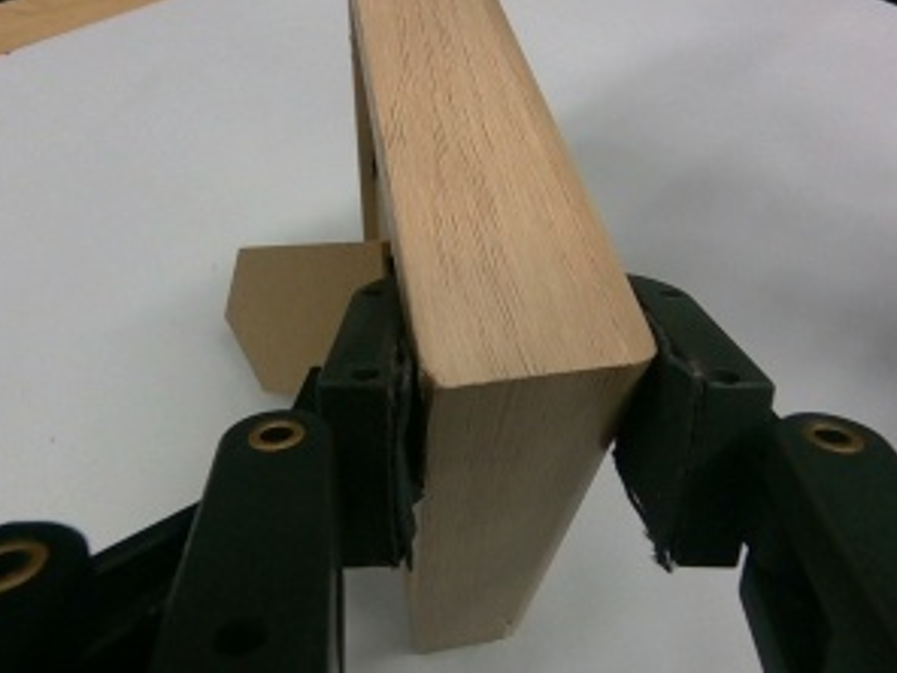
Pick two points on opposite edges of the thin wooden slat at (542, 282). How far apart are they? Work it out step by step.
True size ≈ 2.5 cm
Opposite edges: (405, 296), (622, 274)
Apparent size = √((622 - 405)² + (296 - 274)²) = 218 px
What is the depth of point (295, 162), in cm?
27.8
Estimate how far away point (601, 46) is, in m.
0.35
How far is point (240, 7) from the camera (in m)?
0.36
